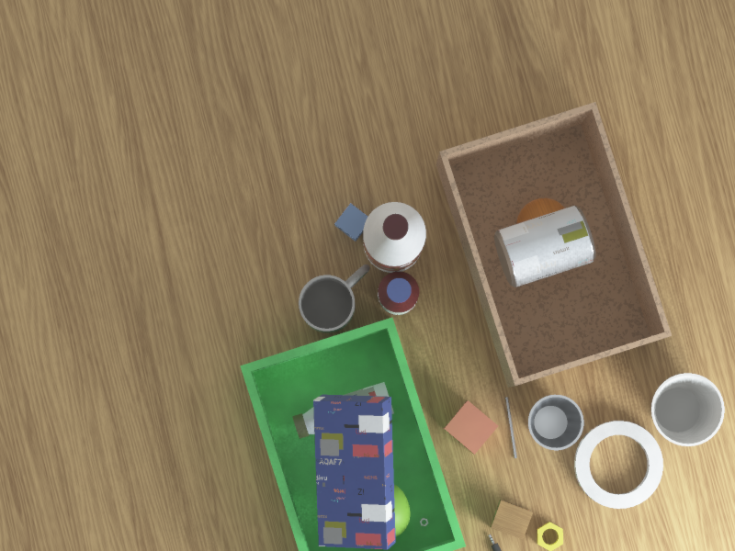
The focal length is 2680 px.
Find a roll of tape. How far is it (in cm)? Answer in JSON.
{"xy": [651, 467], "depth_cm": 338.7}
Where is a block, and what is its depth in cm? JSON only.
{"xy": [470, 427], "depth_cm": 336.8}
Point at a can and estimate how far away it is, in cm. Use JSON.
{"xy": [545, 246], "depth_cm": 327.7}
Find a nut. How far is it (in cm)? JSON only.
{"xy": [556, 543], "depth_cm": 338.9}
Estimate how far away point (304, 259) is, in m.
3.425
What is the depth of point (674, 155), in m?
3.432
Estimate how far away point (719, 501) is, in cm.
340.9
